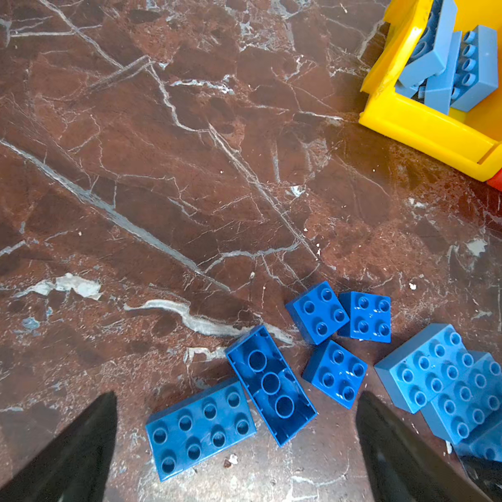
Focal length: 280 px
To bring the yellow bin at <475, 140> to the middle of the view, should the viewport pan left or right?
Answer: right
Would the left arm have the shorter reach to the light blue lego at <434, 359>, if arms stood at the photo's left and right edges?
Answer: no
A curtain drawn sideways across the camera's view hides the small dark blue lego at <255, 358> sooner than the light blue lego at <434, 359>. Was it drawn from the left or right?
Answer: left
If this photo were printed across a two-page spread, which page would the yellow bin at <475, 140> be on, right or left?
Answer: right
